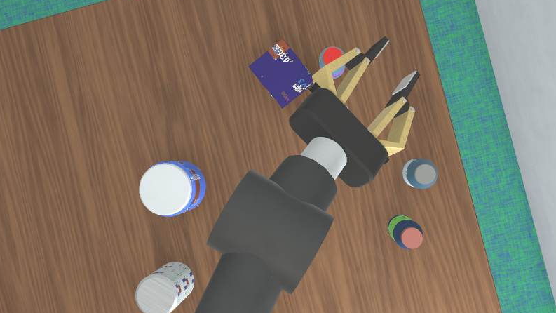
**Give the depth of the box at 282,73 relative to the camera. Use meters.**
0.998

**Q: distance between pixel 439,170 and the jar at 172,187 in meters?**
0.439

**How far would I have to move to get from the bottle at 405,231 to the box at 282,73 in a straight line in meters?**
0.327

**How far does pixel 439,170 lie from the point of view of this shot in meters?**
1.007

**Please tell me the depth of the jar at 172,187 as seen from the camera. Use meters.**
0.932

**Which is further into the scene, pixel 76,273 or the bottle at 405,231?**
pixel 76,273

